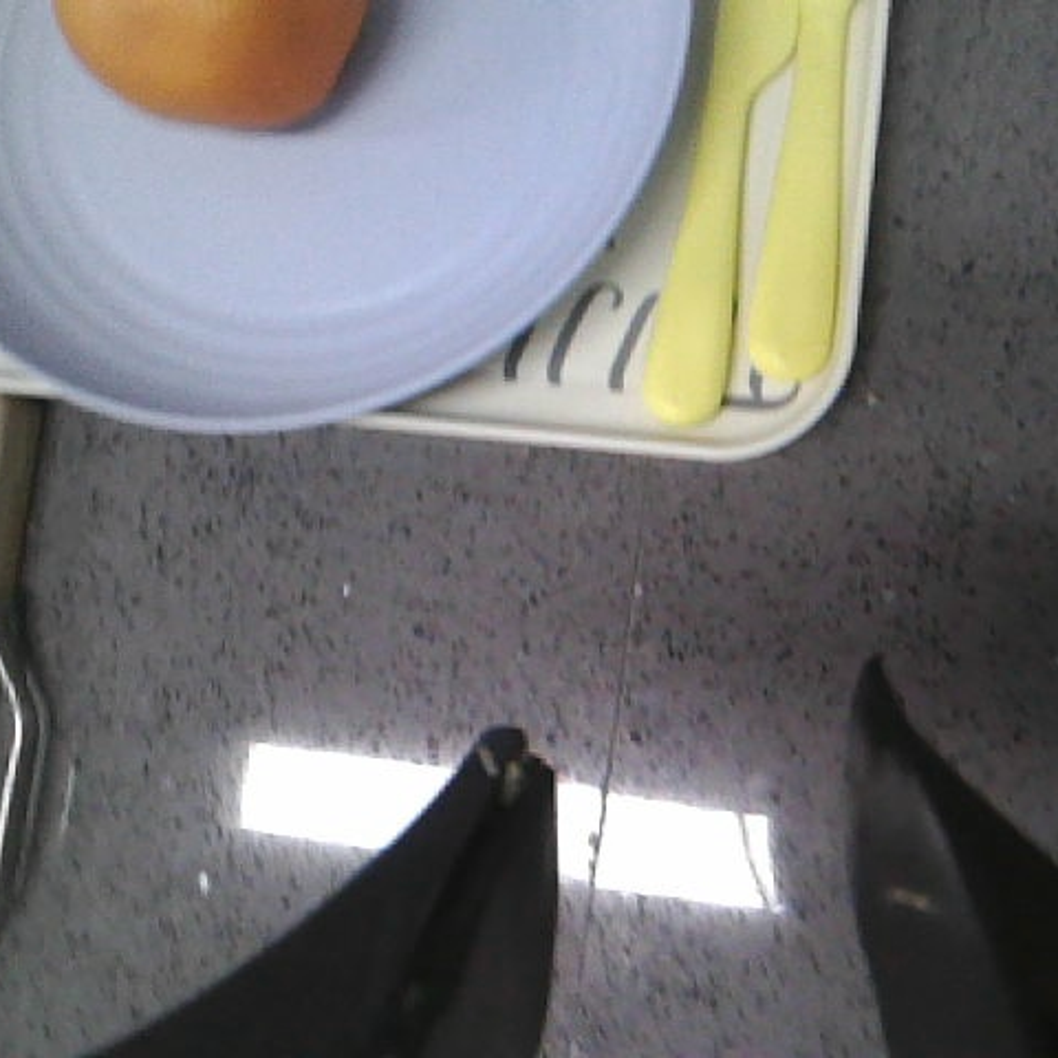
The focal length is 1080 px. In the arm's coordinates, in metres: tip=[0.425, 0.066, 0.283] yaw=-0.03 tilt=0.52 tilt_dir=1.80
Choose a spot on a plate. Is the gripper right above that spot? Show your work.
Plate: at (197, 276)
Where the gripper would land: (791, 720)
Gap right in the image: about -0.160 m
Gap up in the image: about 0.124 m
Image right, in the arm's axes = (cos(yaw), sin(yaw)) = (cos(-0.03), sin(-0.03)) = (1.000, -0.030)
Image up, in the arm's axes = (-sin(yaw), cos(yaw)) = (0.030, 1.000)
Move = gap right * image right + gap up * image up = -0.160 * (1.000, -0.030) + 0.124 * (0.030, 1.000) = (-0.156, 0.129) m
New position = tip + move = (0.425, 0.066) + (-0.156, 0.129) = (0.269, 0.195) m
Length of the move = sqrt((-0.156)^2 + 0.129^2) = 0.202 m
Lined up (within 0.02 m)? 0.202 >= 0.02, so no
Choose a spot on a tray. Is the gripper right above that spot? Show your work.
Tray: at (563, 386)
Where the gripper would land: (791, 720)
Gap right in the image: about -0.056 m
Gap up in the image: about 0.087 m
Image right, in the arm's axes = (cos(yaw), sin(yaw)) = (cos(-0.03), sin(-0.03)) = (1.000, -0.030)
Image up, in the arm's axes = (-sin(yaw), cos(yaw)) = (0.030, 1.000)
Move = gap right * image right + gap up * image up = -0.056 * (1.000, -0.030) + 0.087 * (0.030, 1.000) = (-0.053, 0.089) m
New position = tip + move = (0.425, 0.066) + (-0.053, 0.089) = (0.372, 0.155) m
Length of the move = sqrt((-0.053)^2 + 0.089^2) = 0.104 m
Lined up (within 0.02 m)? 0.104 >= 0.02, so no
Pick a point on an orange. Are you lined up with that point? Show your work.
Orange: at (250, 65)
Where the gripper would land: (791, 720)
Gap right in the image: about -0.119 m
Gap up in the image: about 0.158 m
Image right, in the arm's axes = (cos(yaw), sin(yaw)) = (cos(-0.03), sin(-0.03)) = (1.000, -0.030)
Image up, in the arm's axes = (-sin(yaw), cos(yaw)) = (0.030, 1.000)
Move = gap right * image right + gap up * image up = -0.119 * (1.000, -0.030) + 0.158 * (0.030, 1.000) = (-0.114, 0.162) m
New position = tip + move = (0.425, 0.066) + (-0.114, 0.162) = (0.311, 0.228) m
Length of the move = sqrt((-0.114)^2 + 0.162^2) = 0.198 m
Lined up (within 0.02 m)? 0.198 >= 0.02, so no
